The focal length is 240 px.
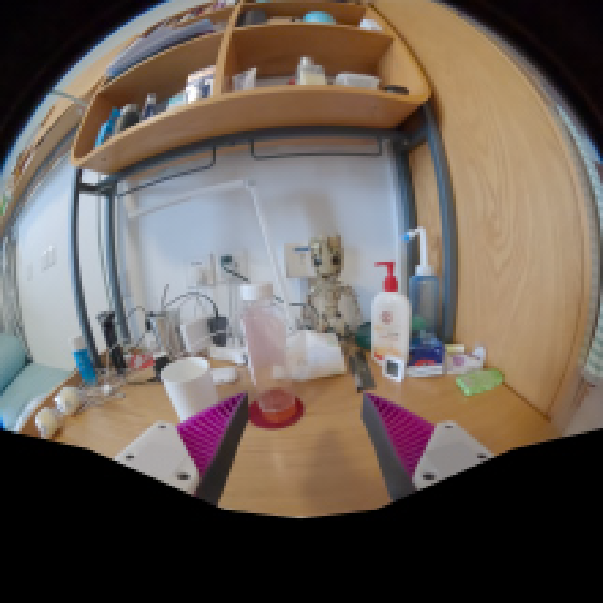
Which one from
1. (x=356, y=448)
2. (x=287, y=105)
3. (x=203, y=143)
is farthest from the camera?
(x=203, y=143)

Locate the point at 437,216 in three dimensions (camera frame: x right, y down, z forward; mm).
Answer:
(306, -190, 449)

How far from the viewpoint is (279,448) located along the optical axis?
0.258 m

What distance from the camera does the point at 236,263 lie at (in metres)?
0.585

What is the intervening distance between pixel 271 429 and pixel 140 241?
602mm

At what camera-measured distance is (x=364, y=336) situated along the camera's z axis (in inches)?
20.24

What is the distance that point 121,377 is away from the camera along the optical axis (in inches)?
16.08

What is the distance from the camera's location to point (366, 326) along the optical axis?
56.6 centimetres

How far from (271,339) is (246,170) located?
472 mm

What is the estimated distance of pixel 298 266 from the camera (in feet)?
1.810

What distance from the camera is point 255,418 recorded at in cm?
31.6

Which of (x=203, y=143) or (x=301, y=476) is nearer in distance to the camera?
(x=301, y=476)

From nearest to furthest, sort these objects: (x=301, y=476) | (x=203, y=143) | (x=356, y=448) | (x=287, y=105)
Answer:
(x=301, y=476) < (x=356, y=448) < (x=287, y=105) < (x=203, y=143)

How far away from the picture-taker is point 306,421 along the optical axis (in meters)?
0.308

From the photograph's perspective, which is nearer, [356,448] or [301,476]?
[301,476]

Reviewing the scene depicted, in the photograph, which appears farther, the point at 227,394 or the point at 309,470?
the point at 227,394

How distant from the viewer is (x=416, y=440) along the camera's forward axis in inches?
3.40

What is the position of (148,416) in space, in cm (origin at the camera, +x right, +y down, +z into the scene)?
(-25.9, 19.4, 30.6)

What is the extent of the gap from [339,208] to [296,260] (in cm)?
18.3

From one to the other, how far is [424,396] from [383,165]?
57.7 centimetres

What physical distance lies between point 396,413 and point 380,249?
0.553 m

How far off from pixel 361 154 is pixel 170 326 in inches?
22.66

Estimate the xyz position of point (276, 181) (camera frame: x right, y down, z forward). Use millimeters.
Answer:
(-62, -304, 550)
